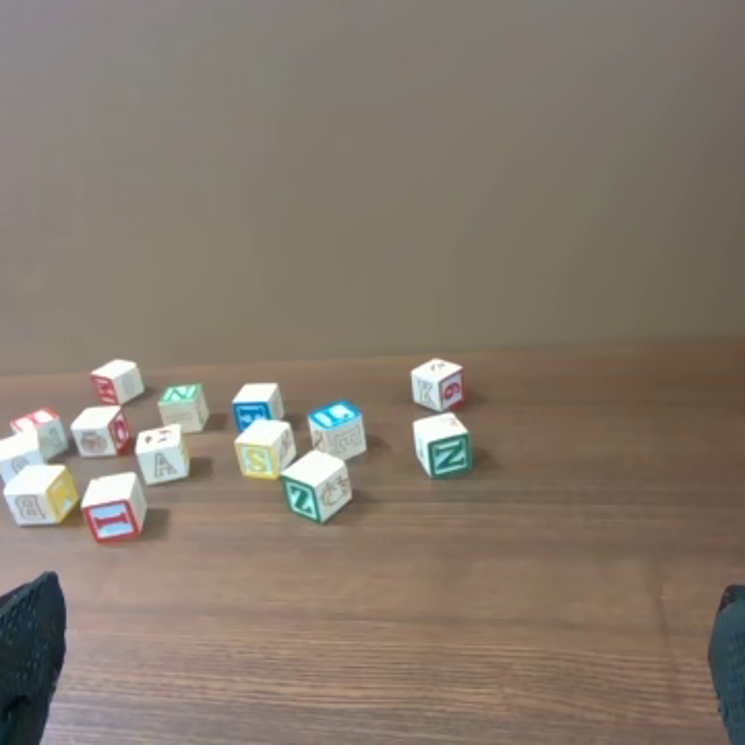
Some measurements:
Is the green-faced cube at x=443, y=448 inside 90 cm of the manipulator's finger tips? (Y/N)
Y
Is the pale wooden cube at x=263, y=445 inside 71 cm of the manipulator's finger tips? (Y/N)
Y
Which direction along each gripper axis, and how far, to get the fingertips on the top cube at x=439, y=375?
3.7 cm right, 14.9 cm down, 40.3 cm forward
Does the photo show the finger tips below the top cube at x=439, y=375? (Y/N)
Y
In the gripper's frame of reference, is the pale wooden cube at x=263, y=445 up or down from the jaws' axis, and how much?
16.8 cm down
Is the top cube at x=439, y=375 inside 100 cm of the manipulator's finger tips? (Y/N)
Y
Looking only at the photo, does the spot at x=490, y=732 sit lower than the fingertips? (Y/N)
Y
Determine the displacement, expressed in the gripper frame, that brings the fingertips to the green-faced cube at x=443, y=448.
3.4 cm right, 16.0 cm down, 31.3 cm forward
